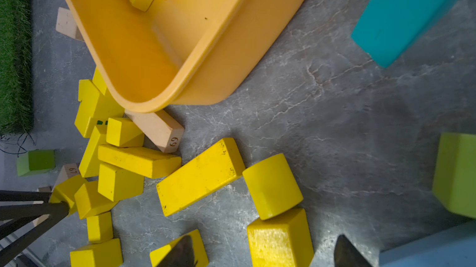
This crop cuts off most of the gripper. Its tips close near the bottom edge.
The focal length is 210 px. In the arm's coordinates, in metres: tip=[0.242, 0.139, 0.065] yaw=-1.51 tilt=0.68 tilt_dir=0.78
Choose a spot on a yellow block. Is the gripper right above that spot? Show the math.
Yellow block: pixel (279, 246)
Where the gripper would land: (284, 227)
Error right in the image ≈ -0.003 m
Error up in the image ≈ -0.010 m
Image right, in the arm's axes = (cos(yaw), sin(yaw)) = (cos(-1.51), sin(-1.51)) = (0.061, -0.998)
Image up, in the arm's axes = (-sin(yaw), cos(yaw)) = (0.998, 0.061)
Move = error right × image right + error up × image up = -0.003 × (0.061, -0.998) + (-0.010) × (0.998, 0.061) = (-0.010, 0.002) m
New position = tip + move = (0.242, 0.139) + (-0.010, 0.002) = (0.232, 0.141) m
Length of the move = √((-0.010)² + 0.002²) = 0.010 m
Lined up (within 0.02 m)? 0.010 < 0.02, so yes
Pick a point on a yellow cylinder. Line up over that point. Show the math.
Yellow cylinder: pixel (272, 189)
Where the gripper would land: (284, 227)
Error right in the image ≈ -0.009 m
Error up in the image ≈ 0.019 m
Image right, in the arm's axes = (cos(yaw), sin(yaw)) = (cos(-1.51), sin(-1.51)) = (0.061, -0.998)
Image up, in the arm's axes = (-sin(yaw), cos(yaw)) = (0.998, 0.061)
Move = error right × image right + error up × image up = -0.009 × (0.061, -0.998) + 0.019 × (0.998, 0.061) = (0.018, 0.010) m
New position = tip + move = (0.242, 0.139) + (0.018, 0.010) = (0.260, 0.149) m
Length of the move = √(0.018² + 0.010²) = 0.021 m
Lined up before moving (within 0.02 m)? 0.021 ≥ 0.02, so no
